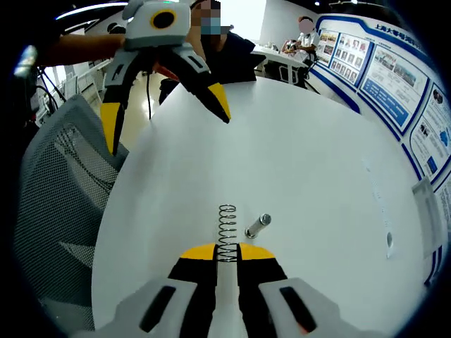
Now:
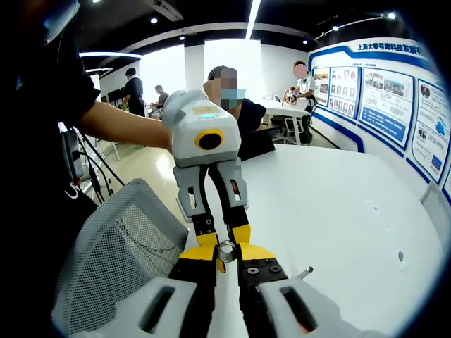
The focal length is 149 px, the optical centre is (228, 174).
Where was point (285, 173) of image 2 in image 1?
[261, 101]
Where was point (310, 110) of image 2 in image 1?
[309, 64]
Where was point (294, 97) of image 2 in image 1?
[293, 47]
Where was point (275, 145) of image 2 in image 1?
[258, 77]
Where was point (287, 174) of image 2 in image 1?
[263, 102]
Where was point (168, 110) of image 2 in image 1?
moved
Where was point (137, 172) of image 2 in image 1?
hidden
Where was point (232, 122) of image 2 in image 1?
moved
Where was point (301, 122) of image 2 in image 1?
[296, 73]
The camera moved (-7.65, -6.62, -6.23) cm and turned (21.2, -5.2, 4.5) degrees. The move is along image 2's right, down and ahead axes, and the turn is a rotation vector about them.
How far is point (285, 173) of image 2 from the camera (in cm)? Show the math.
Same point in image 1: (261, 101)
Lens distortion: too large to triangulate
Depth by eye ≈ 50.0 cm
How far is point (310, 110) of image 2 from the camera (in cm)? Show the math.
Same point in image 1: (309, 64)
Lens distortion: too large to triangulate
Depth by eye ≈ 208.5 cm
